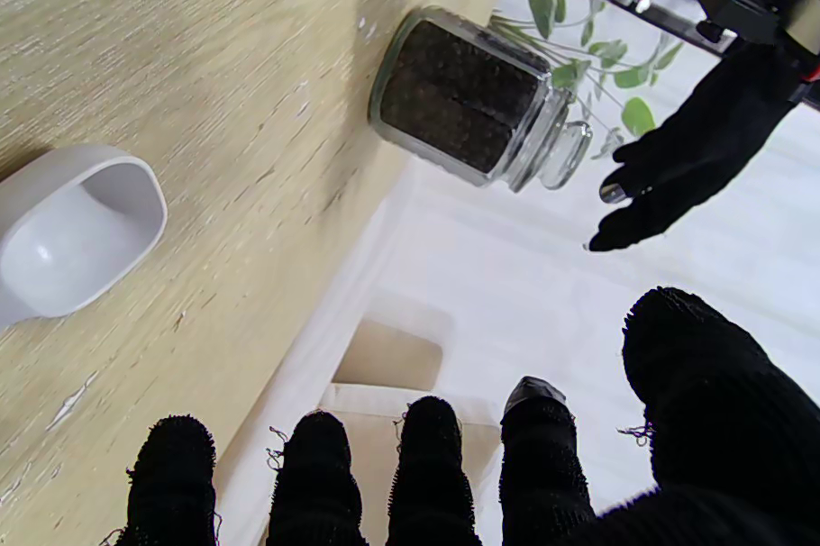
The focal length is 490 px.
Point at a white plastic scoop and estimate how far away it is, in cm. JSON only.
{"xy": [68, 222], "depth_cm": 13.1}
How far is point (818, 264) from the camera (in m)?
0.827
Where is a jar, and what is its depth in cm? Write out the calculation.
Location: (469, 107)
Edge pixels: (450, 171), (515, 46)
Size in the image = √((515 − 450)² + (171 − 46)²) = 141 px
Real size ≈ 10.4 cm
Depth = focal length × real size / size in the image = 490 × 10.4 / 141 = 36.1 cm
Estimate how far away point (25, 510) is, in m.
0.204
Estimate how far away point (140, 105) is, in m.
0.154
